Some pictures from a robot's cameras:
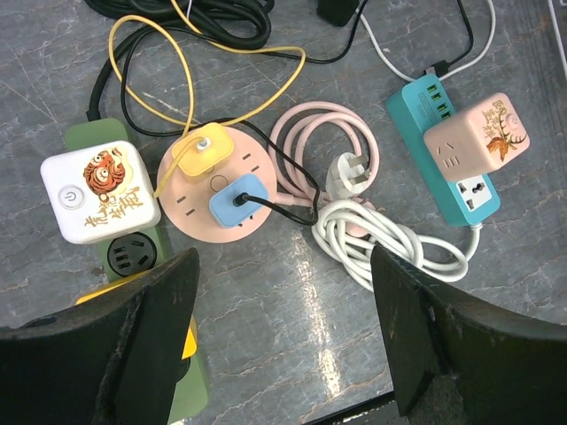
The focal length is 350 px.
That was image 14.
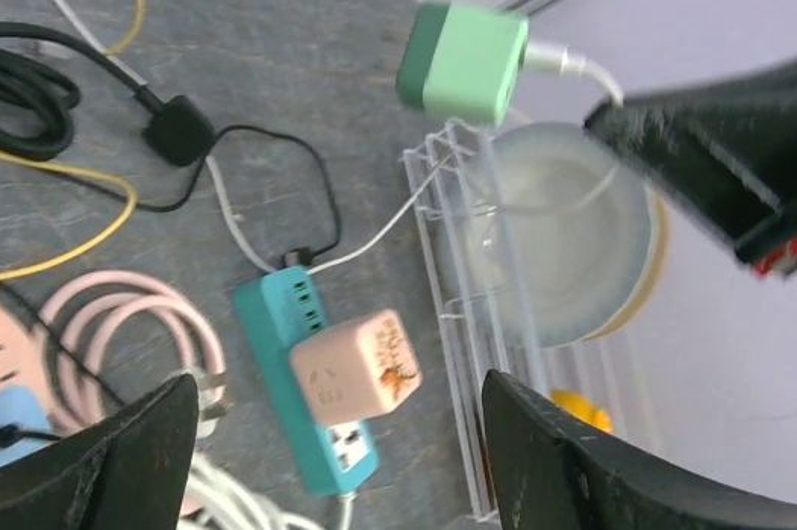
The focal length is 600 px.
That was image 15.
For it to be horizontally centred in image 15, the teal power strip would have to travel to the right.
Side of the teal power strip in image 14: right.
